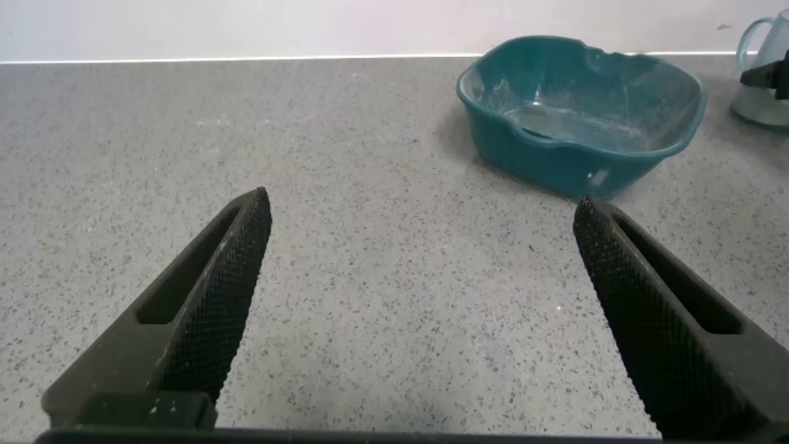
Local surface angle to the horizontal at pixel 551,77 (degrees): 71
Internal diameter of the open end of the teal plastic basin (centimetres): 19.9
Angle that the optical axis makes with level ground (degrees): 46
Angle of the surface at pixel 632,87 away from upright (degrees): 15
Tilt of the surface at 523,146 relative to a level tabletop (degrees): 68
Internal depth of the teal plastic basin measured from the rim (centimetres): 7.1
